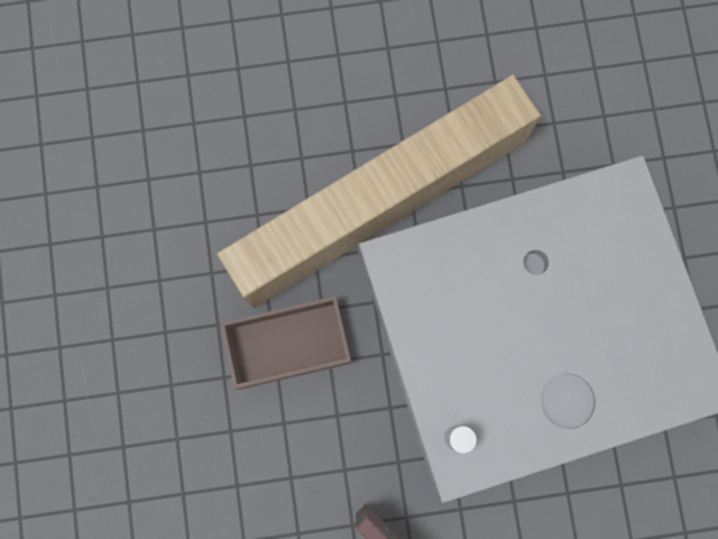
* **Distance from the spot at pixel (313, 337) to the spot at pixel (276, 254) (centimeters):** 7
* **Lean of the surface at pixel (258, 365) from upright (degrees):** 90
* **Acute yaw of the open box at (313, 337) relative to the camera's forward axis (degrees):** 76
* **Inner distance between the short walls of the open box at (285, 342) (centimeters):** 6
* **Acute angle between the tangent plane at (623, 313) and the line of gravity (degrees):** 90
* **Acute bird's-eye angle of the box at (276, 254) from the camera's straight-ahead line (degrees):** 57
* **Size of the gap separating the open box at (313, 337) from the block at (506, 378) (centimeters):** 2
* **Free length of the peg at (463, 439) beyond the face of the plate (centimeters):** 3
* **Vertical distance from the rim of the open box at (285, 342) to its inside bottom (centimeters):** 2
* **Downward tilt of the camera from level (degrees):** 81
